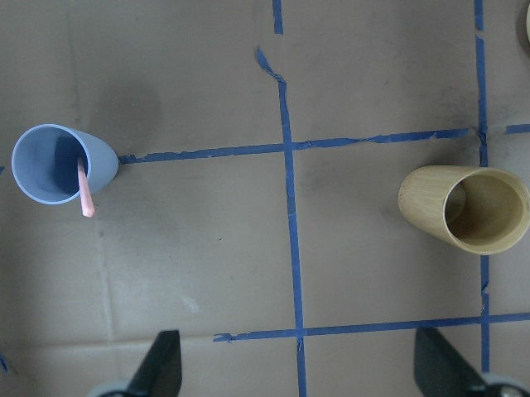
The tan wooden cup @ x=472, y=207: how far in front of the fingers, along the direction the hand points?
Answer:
approx. 11.5 inches
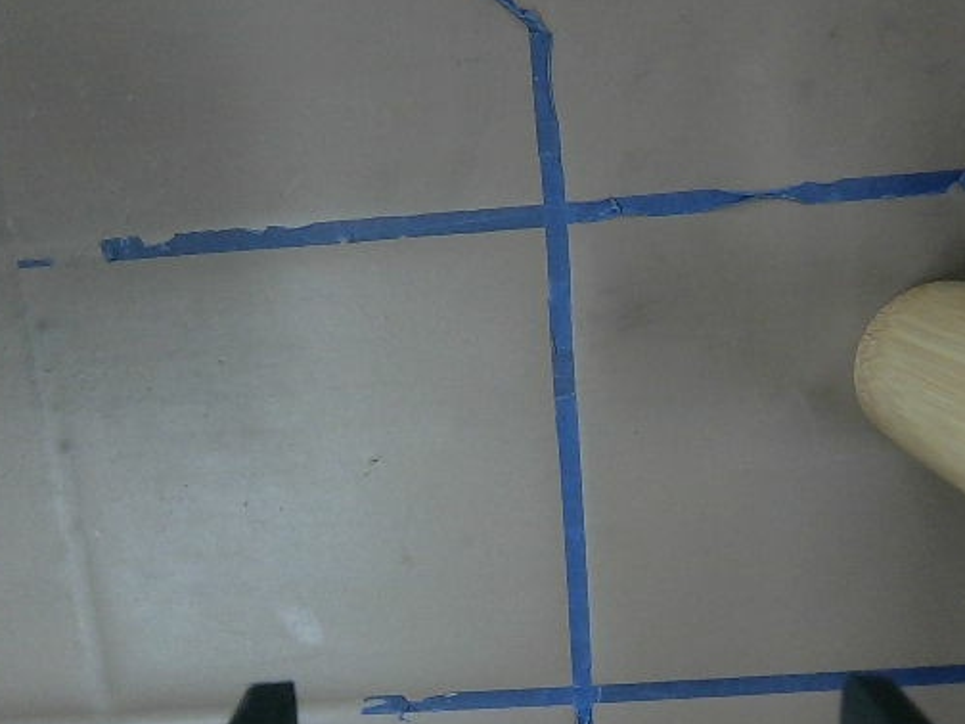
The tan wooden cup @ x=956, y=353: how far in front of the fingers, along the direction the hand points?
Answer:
approx. 6.5 inches
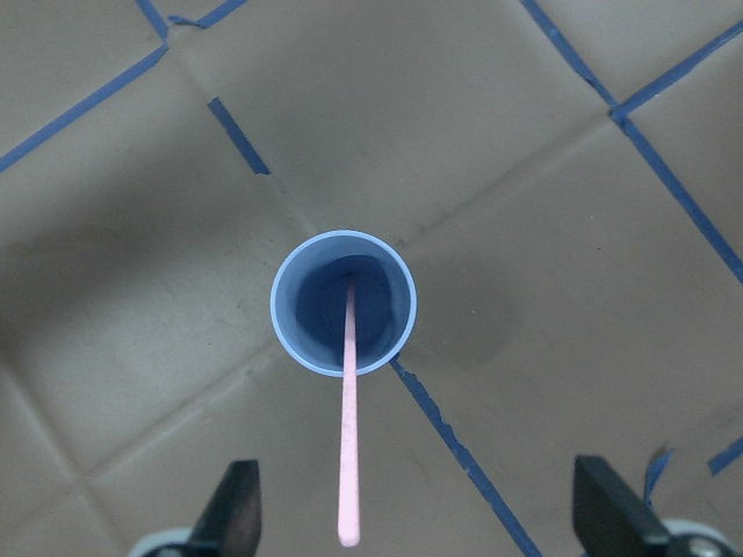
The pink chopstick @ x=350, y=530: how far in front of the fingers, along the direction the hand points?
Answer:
approx. 1.4 inches
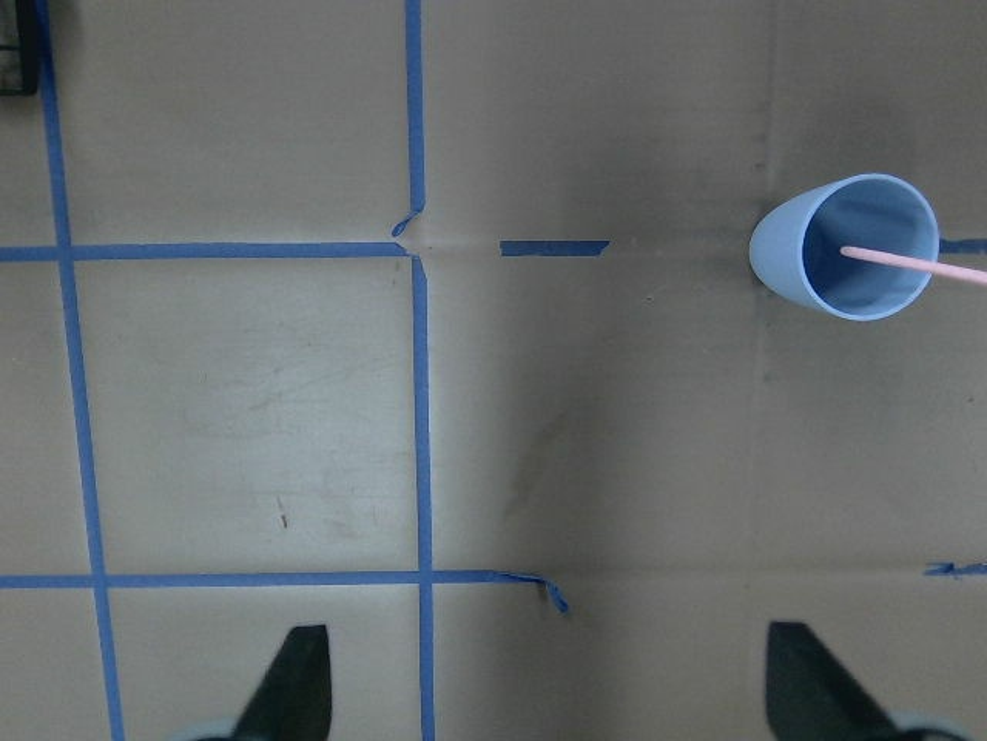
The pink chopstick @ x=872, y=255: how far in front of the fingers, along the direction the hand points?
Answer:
approx. 10.0 inches
